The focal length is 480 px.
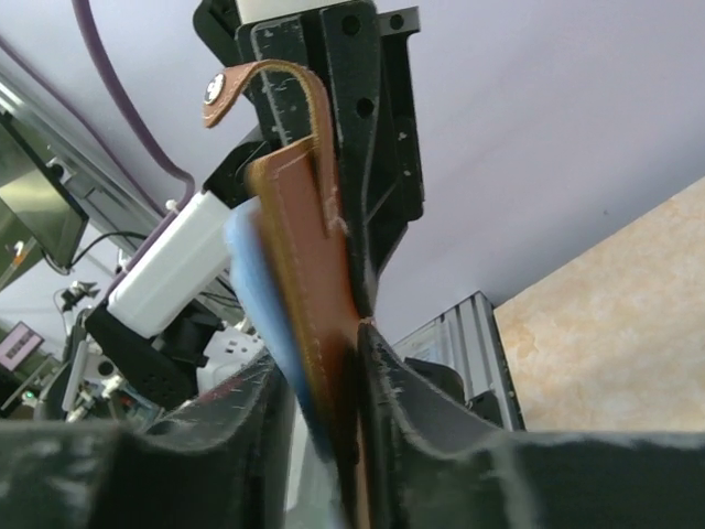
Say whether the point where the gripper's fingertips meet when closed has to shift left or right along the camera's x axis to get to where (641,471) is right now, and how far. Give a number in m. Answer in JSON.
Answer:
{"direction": "right", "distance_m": 0.027}

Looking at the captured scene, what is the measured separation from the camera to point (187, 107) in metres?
0.653

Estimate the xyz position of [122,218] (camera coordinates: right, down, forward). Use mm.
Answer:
(-359, -71, 734)

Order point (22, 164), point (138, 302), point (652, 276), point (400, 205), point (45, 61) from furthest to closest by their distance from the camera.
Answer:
point (45, 61) > point (22, 164) > point (652, 276) > point (138, 302) > point (400, 205)

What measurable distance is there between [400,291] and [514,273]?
0.180 metres

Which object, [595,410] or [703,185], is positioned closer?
[595,410]

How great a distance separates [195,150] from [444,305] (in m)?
0.456

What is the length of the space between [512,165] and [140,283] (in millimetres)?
499

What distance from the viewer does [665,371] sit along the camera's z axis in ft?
1.473

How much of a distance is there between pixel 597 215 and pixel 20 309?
3829 mm

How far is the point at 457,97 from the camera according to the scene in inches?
24.32

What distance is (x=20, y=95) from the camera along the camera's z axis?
0.651 metres

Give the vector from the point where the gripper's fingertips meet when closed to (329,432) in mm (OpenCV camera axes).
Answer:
(3, 16, -43)

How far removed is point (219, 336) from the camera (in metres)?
0.461

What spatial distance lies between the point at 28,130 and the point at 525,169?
2.323 feet

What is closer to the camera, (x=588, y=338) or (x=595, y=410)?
(x=595, y=410)

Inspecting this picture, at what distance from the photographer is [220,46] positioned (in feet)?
0.874

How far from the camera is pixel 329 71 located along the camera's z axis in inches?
7.63

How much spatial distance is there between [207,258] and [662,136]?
1.925 feet

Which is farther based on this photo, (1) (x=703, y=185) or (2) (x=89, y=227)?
(2) (x=89, y=227)

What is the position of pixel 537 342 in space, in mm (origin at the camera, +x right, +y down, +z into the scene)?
(230, 97, 598)

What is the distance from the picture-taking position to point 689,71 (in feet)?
1.883

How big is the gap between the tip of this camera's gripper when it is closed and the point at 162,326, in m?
0.315

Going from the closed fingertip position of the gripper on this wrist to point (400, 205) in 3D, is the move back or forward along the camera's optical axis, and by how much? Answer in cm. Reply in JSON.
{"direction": "forward", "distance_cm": 8.0}

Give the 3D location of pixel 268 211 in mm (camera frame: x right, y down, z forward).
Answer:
(-17, -11, 94)

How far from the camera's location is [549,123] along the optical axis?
2.043ft

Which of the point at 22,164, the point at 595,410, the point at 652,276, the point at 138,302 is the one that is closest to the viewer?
the point at 138,302
